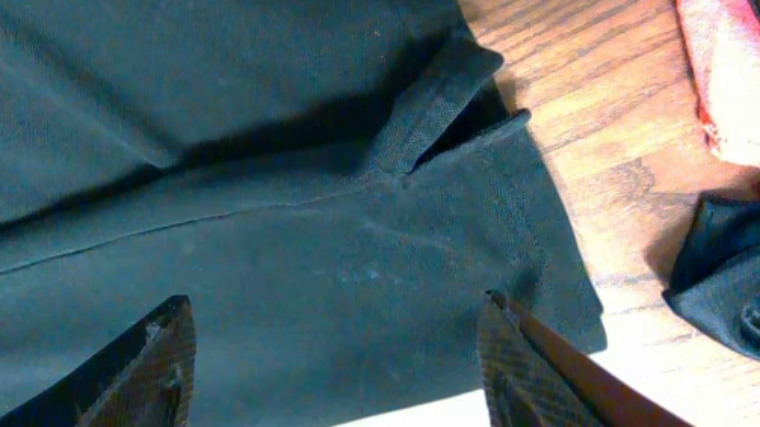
- In photo terms, if a rope tied to the cloth @ (757, 85) is pulled leftwards, does the cloth @ (757, 85) move away from the centre or toward the centre?
= toward the centre
- The fabric @ (745, 282) never gets reached by a sideways scan starting at the image centre if the scan goes which way, left or right?
= left
- Of the two upright gridlines in a rule-of-thirds overlay, which one, right or left, is closer to the fabric @ (745, 282)?
= right
